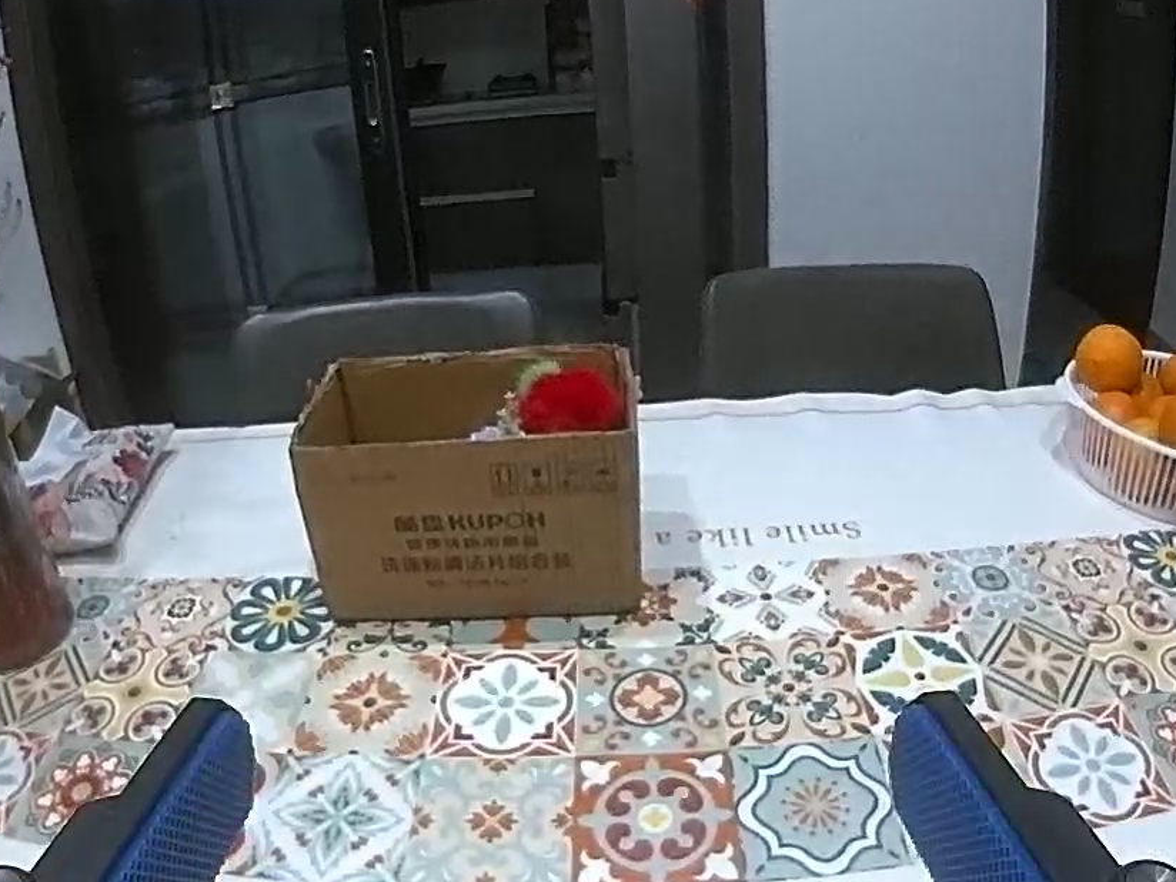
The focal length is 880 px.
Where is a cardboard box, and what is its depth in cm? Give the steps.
Position in the image: (423, 517)
Edges: (297, 491), (638, 477)
Size in the image = √((638 − 297)² + (491 − 477)²) = 341 px
Physical size ≈ 23.0 cm
Depth = focal length × physical size ÷ size in the image = 880 × 23.0 ÷ 341 = 59.4 cm
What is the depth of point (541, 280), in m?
3.57
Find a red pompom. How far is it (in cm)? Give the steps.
Position in the image: (557, 401)
Edges: (517, 401), (621, 401)
Size in the image = 621 − 517 = 104 px
Physical size ≈ 7.7 cm
Depth = focal length × physical size ÷ size in the image = 880 × 7.7 ÷ 104 = 65.2 cm
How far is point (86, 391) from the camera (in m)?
1.86
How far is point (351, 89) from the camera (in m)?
1.63
